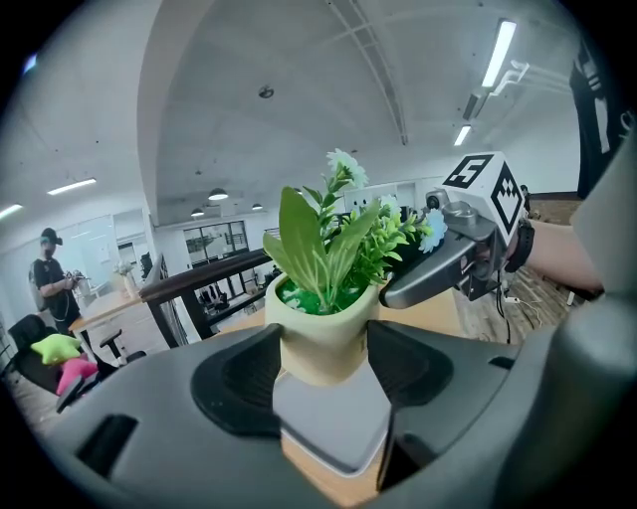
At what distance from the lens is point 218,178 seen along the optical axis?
466.6cm

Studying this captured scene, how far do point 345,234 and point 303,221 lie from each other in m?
0.03

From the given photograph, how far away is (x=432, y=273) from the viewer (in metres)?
0.10

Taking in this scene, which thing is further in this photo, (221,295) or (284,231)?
(221,295)

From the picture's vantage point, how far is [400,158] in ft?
14.89

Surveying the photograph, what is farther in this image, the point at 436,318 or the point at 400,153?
the point at 400,153

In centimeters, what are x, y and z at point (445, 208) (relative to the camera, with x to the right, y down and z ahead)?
(13.8, -4.8, 13.6)

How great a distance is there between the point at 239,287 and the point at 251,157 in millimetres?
6309

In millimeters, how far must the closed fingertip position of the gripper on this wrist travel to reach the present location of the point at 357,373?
338

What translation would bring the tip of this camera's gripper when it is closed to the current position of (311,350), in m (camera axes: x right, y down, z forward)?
(-0.015, 0.012, -0.021)

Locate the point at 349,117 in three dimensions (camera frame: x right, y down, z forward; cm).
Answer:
(70.2, -331.2, 295.6)

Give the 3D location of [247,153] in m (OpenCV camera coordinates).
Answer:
(-2.235, -2.969, 3.808)

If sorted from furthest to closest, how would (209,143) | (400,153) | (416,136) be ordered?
(400,153) > (416,136) > (209,143)

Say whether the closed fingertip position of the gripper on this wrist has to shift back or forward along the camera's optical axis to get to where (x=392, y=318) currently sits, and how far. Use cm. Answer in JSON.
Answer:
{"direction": "forward", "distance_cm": 38.4}

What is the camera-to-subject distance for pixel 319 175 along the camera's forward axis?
5.70 metres

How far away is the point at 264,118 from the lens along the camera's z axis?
2.57 metres

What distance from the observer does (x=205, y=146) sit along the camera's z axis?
2.77 m

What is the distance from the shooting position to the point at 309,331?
0.08 meters

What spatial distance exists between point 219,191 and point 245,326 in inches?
155.42

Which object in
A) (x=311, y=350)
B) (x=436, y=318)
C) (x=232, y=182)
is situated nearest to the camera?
(x=311, y=350)

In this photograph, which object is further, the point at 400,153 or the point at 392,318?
the point at 400,153

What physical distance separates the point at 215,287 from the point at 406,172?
31.806 feet

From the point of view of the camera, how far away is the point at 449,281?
0.336ft

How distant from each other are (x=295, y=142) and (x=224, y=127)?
2.05 metres

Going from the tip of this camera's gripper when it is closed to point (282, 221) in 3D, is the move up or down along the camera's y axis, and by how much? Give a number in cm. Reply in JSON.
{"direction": "up", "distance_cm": 7.2}

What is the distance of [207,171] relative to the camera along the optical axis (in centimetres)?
394.3

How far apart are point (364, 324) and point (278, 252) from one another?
3.04 inches
